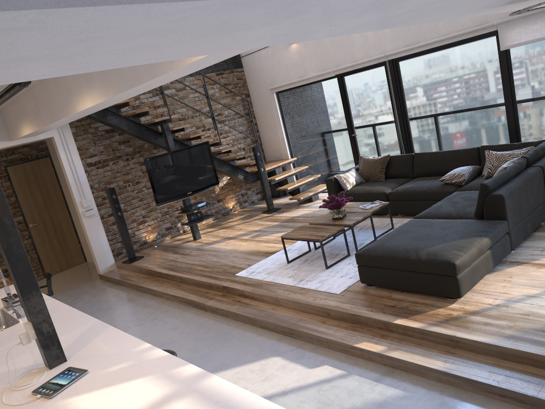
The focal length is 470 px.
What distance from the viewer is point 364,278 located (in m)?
4.40

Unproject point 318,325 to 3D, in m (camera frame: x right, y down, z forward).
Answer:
(0.40, 1.00, 4.16)

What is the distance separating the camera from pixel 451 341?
11.0 feet

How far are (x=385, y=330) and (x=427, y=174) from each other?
11.2ft

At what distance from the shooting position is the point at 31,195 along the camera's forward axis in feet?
27.9

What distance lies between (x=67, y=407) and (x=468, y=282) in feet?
9.86

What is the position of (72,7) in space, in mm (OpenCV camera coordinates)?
(-298, -305, 703)

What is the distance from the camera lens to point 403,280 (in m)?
4.07

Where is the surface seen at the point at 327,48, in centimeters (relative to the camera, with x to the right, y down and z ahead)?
(90, -270, 781)

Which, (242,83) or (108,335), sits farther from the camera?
(242,83)

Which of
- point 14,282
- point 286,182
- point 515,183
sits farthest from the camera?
point 286,182

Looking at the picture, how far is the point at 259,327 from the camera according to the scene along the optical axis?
4605 millimetres

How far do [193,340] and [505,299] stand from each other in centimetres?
287

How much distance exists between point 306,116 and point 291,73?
811 mm

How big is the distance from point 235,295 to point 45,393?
2973mm

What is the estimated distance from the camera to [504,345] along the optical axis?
306 centimetres

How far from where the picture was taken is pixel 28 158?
333 inches

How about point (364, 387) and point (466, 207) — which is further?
point (466, 207)

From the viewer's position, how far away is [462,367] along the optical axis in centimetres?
312

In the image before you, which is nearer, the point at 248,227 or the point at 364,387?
the point at 364,387

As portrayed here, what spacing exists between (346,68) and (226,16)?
22.9 ft

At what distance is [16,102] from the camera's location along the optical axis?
5953 mm

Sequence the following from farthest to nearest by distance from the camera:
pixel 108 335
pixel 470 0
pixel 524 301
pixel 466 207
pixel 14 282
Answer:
pixel 466 207 > pixel 524 301 > pixel 108 335 > pixel 14 282 > pixel 470 0
